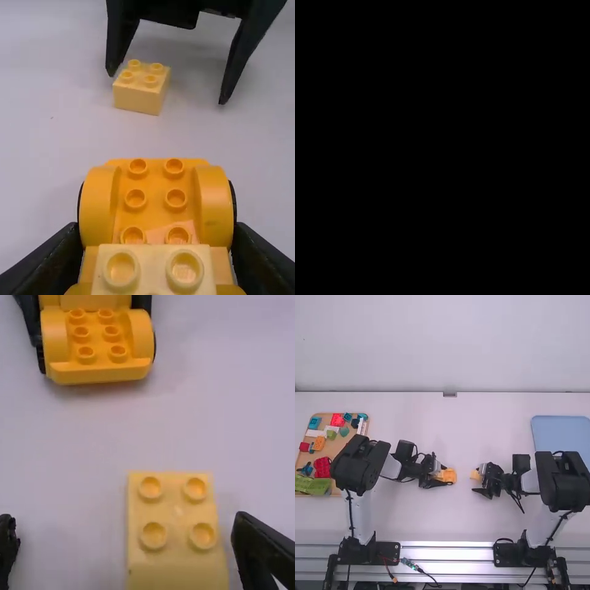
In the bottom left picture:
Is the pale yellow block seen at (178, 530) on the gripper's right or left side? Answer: I'm going with right.
